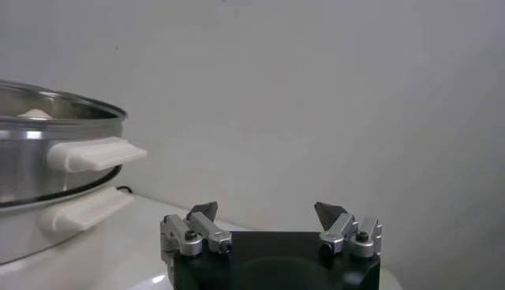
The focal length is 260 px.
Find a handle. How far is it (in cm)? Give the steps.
Position in the image: (93, 155)
Opposite edges: (47, 160), (144, 149)
Span in pixels = sqrt((144 - 47)**2 + (160 - 149)**2) = 98 px
Actual span ~ 9.1 cm
Depth = focal length * actual span / span in pixels = 260 * 9.1 / 98 = 24.1 cm
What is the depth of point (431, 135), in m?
0.495
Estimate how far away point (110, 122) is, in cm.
27.8
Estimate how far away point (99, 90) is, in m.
0.595
